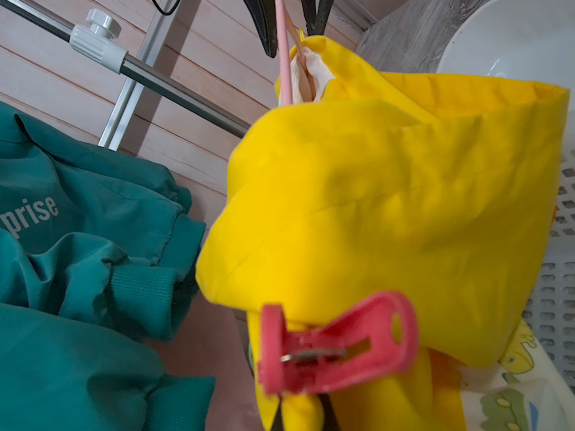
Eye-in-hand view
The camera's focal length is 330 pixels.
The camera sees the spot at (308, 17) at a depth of 294 mm.
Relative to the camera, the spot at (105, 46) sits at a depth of 374 mm.
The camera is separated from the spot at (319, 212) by 96 mm.
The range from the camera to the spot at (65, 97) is 605 mm.
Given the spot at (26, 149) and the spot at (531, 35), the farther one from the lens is the spot at (26, 149).
